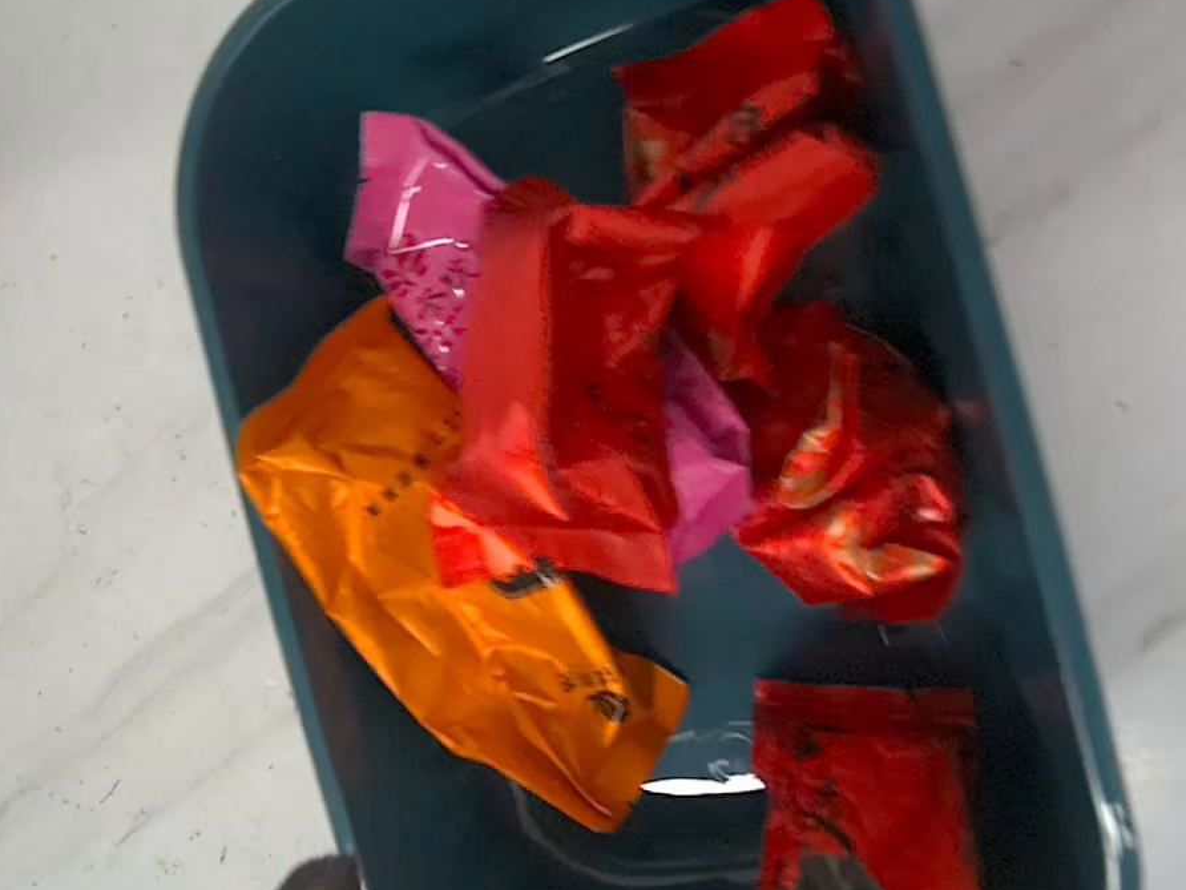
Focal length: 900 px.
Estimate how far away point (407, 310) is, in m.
0.221
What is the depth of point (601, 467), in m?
0.157
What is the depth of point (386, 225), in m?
0.219
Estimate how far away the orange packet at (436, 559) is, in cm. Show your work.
Actual size ~ 12.5 cm
Edges: (295, 379), (630, 808)
Size in pixels = sqrt((630 - 295)**2 + (808 - 379)**2) = 544 px
Depth = focal length * actual size / size in pixels = 900 * 12.5 / 544 = 20.7 cm
